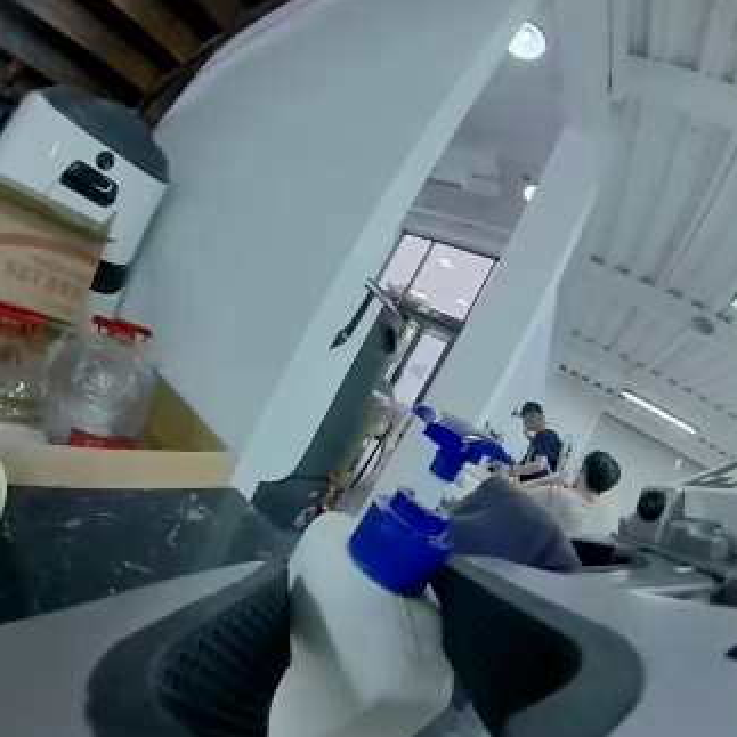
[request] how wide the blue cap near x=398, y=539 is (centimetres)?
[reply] ~2.7 centimetres
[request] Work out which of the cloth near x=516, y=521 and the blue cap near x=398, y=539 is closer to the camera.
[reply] The blue cap
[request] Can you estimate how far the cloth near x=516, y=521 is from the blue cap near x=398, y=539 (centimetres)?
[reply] ~6.4 centimetres
